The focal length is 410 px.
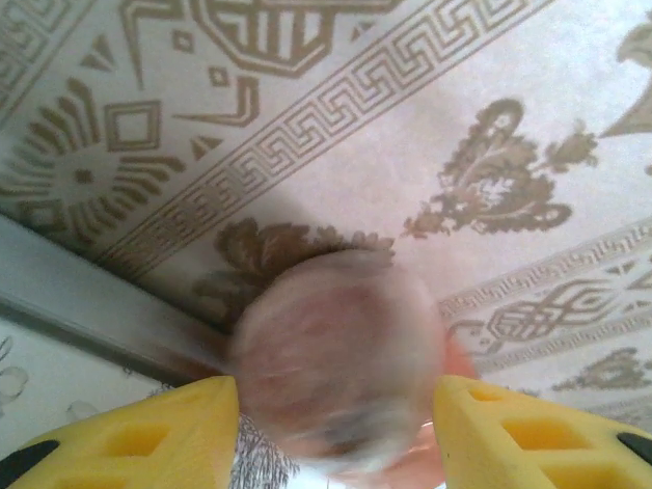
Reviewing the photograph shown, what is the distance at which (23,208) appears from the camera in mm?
113

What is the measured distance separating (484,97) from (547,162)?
1.05 inches

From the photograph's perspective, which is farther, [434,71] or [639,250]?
[639,250]

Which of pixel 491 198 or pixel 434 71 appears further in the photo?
pixel 491 198

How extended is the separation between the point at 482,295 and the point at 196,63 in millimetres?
115

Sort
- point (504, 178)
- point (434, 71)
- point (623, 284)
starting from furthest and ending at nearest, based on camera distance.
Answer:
point (623, 284) → point (504, 178) → point (434, 71)

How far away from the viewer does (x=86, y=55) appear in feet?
0.27

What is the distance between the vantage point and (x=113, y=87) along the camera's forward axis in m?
0.09

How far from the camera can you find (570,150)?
0.10m

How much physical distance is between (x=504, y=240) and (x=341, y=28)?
0.08m

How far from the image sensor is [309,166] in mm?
102

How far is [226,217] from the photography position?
115 mm

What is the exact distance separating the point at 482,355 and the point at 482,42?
0.441ft

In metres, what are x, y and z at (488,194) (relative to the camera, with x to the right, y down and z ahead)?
(0.044, -0.013, 0.108)

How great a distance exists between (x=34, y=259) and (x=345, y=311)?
8.0 cm

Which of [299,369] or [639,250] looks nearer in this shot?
[299,369]

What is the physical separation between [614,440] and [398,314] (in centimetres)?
4.9

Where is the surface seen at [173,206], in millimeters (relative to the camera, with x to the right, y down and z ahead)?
(-42, -11, 112)

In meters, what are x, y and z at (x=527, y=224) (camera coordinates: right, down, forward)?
(0.058, -0.006, 0.116)

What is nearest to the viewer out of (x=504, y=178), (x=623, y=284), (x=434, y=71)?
(x=434, y=71)

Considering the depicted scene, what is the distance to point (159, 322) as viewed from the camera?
0.407 ft

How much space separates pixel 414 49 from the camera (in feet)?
0.27

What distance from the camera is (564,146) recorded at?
0.10 metres
